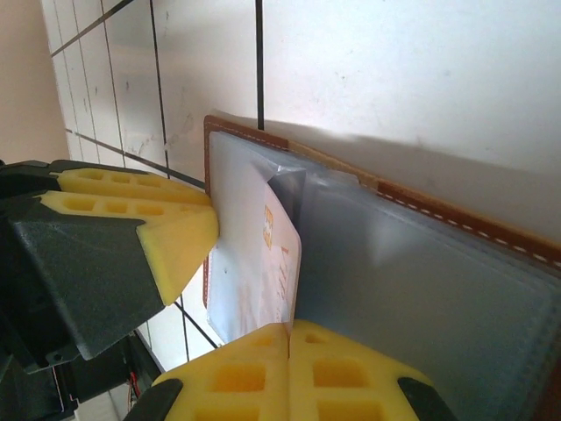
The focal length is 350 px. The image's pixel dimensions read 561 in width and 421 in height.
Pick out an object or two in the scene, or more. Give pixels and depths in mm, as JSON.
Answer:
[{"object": "white card", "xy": [280, 254], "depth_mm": 100}]

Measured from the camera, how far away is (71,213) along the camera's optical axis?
11.2 centimetres

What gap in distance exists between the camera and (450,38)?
0.232 ft

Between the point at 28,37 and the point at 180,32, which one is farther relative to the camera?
the point at 28,37

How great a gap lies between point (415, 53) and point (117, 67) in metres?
0.24

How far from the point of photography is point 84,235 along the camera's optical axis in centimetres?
10.9

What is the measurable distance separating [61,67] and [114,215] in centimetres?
43.8

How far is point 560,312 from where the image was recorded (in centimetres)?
5.9

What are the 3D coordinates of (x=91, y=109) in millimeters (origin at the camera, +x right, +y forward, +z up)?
(-191, 347, 106)

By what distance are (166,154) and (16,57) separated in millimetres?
456

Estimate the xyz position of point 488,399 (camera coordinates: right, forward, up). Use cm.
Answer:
(4.3, 7.1, -3.8)

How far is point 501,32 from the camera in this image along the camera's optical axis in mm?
64

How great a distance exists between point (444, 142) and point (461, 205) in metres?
0.01

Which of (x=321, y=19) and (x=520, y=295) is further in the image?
(x=321, y=19)

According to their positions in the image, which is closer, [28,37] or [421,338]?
[421,338]

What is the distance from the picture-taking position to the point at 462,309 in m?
0.07

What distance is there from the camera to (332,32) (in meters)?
0.09

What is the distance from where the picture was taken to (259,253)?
0.395ft
